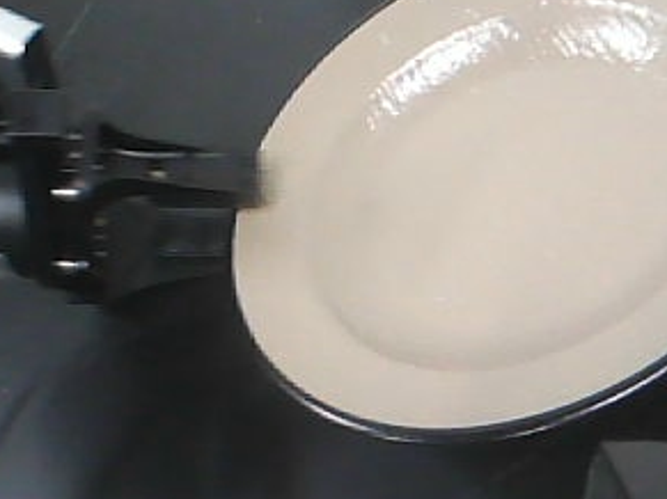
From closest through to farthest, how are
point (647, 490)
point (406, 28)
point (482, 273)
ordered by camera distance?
1. point (647, 490)
2. point (482, 273)
3. point (406, 28)

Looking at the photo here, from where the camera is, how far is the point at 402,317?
15.29 inches

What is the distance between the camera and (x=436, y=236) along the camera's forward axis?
41.0cm

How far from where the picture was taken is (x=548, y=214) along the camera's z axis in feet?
1.29

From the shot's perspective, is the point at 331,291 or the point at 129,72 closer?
the point at 331,291

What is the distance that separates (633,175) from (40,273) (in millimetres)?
212

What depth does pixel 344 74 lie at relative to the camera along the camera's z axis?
46.0 cm

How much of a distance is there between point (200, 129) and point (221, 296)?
0.12 metres

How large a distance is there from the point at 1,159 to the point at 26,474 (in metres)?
0.16

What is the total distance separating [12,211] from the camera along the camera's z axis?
15.67 inches

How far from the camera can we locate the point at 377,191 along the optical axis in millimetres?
431

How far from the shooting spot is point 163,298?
0.52m

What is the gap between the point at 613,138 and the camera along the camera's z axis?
0.40 m

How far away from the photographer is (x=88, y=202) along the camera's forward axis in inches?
15.94

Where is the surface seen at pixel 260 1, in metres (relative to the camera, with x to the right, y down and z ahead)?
(-0.041, -0.140, 0.636)

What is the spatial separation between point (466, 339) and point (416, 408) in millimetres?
30

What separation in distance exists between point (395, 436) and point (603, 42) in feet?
0.56

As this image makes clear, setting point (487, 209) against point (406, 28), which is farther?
point (406, 28)

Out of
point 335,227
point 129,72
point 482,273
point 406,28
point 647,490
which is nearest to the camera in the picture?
point 647,490

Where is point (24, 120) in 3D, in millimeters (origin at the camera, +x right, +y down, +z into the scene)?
(-113, -47, 407)

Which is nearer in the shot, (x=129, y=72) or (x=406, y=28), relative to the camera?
(x=406, y=28)

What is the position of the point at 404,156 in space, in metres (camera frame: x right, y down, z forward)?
(0.027, -0.036, 0.438)

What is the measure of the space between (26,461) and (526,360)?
0.827 ft
